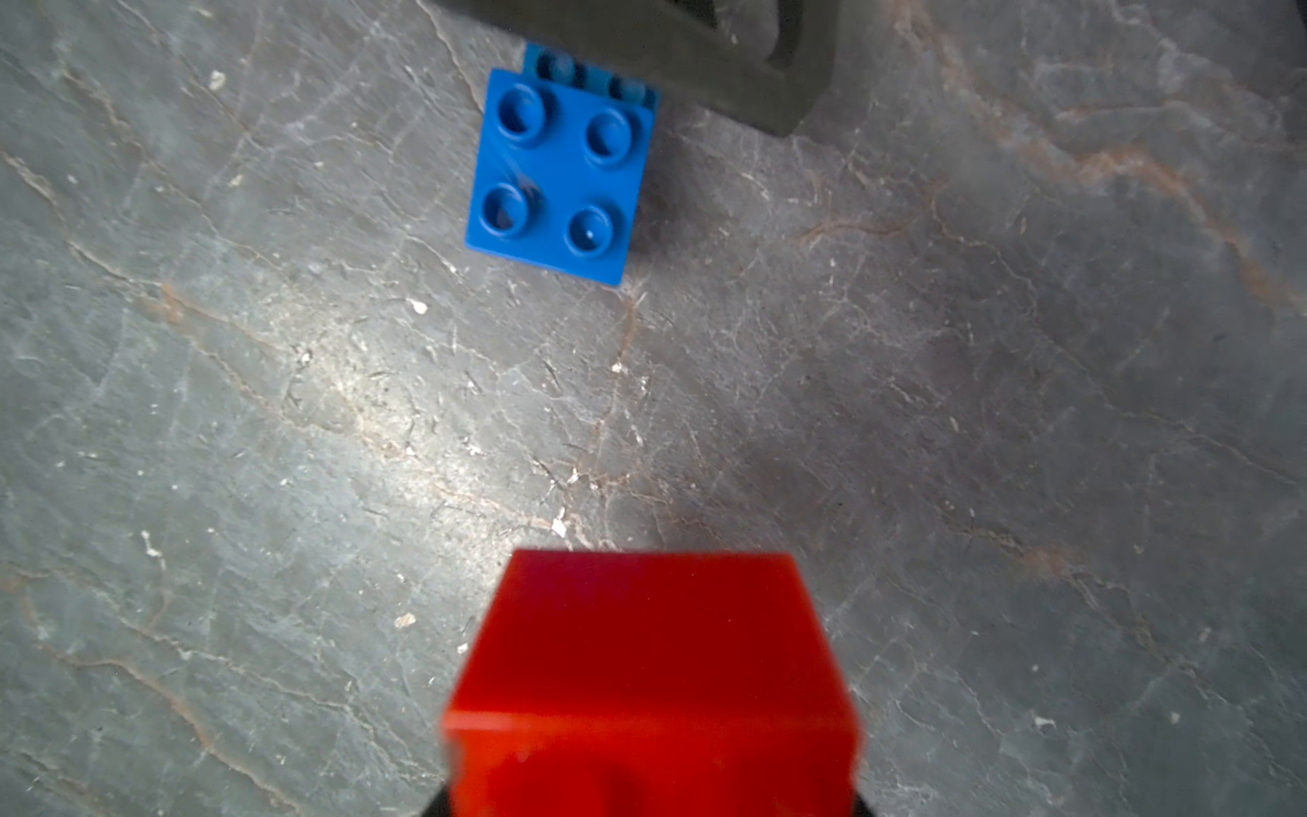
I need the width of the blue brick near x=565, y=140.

3.1 cm

